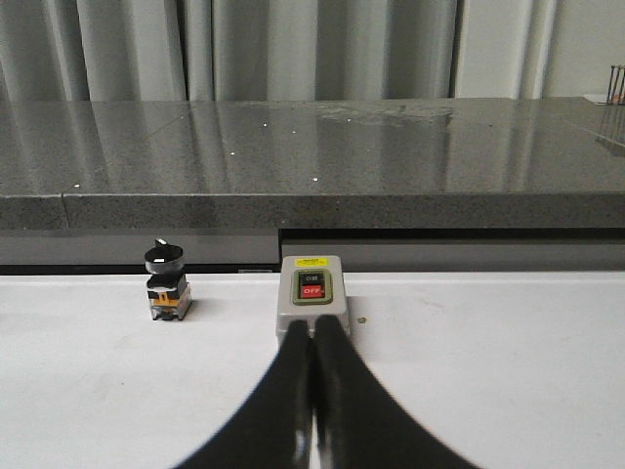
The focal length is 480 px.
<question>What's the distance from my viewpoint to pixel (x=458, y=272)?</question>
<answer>The camera is 546 mm from pixel (x=458, y=272).</answer>
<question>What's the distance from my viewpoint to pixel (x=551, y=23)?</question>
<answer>The camera is 1005 mm from pixel (x=551, y=23).</answer>
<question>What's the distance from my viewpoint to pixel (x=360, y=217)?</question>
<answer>The camera is 512 mm from pixel (x=360, y=217).</answer>
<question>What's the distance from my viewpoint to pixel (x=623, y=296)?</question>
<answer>The camera is 493 mm from pixel (x=623, y=296).</answer>
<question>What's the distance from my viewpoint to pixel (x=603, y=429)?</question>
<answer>The camera is 335 mm from pixel (x=603, y=429).</answer>
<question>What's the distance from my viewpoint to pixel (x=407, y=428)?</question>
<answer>The camera is 70 mm from pixel (x=407, y=428).</answer>
